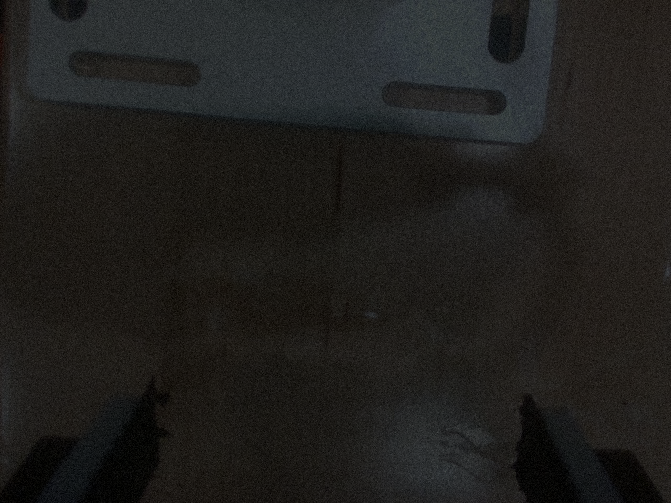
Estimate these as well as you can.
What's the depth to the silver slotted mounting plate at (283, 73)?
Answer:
15.9cm
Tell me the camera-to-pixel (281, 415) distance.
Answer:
17.7cm
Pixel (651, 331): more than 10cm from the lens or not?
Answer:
Yes
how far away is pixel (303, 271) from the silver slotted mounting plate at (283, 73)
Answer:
5.1cm
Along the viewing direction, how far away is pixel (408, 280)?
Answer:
17.3cm
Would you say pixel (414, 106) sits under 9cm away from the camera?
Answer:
No
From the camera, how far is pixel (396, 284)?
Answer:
17.3cm
